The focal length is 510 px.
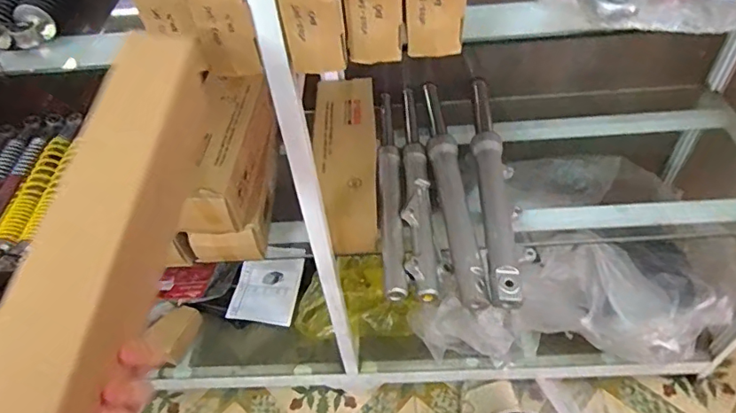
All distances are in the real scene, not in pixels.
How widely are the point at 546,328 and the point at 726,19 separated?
0.639 m

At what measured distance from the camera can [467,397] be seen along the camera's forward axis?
3.493ft

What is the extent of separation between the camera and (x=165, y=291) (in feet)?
3.571

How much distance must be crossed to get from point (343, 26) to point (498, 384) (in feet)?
2.822

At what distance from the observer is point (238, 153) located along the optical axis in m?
0.733

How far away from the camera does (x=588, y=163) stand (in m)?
0.992

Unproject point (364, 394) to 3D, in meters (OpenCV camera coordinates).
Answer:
(-0.009, 0.408, 1.110)

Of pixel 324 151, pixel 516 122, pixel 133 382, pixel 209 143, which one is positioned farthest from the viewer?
pixel 516 122

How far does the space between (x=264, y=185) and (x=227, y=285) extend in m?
0.445

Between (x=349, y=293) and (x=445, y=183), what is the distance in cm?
38.8

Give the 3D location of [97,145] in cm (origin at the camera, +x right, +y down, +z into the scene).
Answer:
(-19.1, -4.3, 36.2)

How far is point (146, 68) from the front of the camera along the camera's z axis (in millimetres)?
386

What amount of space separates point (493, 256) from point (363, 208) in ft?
0.658

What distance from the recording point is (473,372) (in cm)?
104.5

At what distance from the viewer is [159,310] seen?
1080mm

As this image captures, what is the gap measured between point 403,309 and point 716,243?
594 mm

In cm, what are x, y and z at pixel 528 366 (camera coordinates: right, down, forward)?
(32.5, 32.3, 103.4)

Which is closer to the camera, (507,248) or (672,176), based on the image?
(507,248)

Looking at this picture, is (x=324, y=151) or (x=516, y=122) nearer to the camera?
(x=324, y=151)

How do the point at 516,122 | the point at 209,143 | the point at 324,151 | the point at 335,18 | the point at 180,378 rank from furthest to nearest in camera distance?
the point at 180,378, the point at 516,122, the point at 324,151, the point at 209,143, the point at 335,18

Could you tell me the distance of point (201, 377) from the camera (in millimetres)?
1089

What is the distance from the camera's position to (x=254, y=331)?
122.4 cm

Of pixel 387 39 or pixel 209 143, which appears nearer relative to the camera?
pixel 387 39
